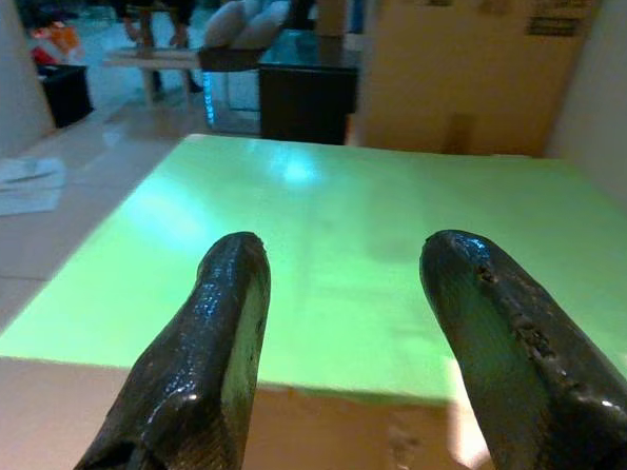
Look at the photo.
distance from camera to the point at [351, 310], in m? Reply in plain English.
Close to 0.368 metres.
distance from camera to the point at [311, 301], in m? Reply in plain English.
Close to 0.374 metres.
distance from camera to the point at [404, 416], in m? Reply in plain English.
Close to 0.336 metres.
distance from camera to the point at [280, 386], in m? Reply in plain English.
Close to 0.302 metres.
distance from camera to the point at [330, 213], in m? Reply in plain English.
Close to 0.504 metres.
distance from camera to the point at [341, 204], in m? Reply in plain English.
Close to 0.522 metres.
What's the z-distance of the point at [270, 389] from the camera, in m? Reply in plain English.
Somewhere near 0.304 metres.
